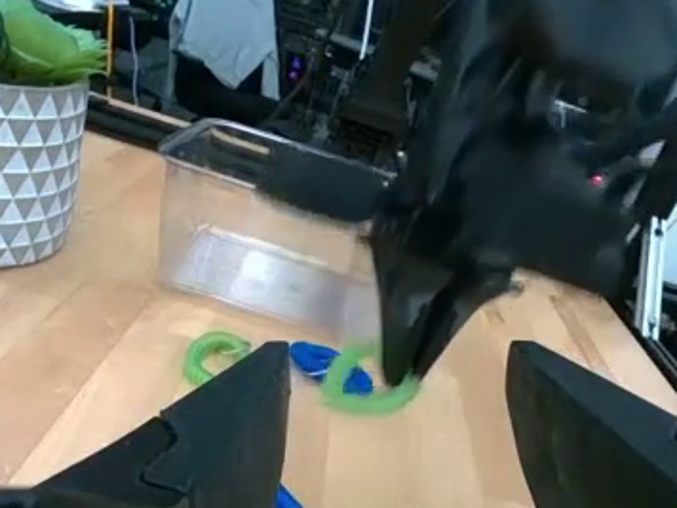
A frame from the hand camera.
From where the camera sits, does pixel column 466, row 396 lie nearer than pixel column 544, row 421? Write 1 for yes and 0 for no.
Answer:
0
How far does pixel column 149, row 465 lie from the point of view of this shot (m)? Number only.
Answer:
0.061
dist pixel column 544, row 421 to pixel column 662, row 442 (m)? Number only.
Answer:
0.023
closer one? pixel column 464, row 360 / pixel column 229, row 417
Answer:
pixel column 229, row 417
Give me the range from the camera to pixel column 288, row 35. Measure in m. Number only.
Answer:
3.322
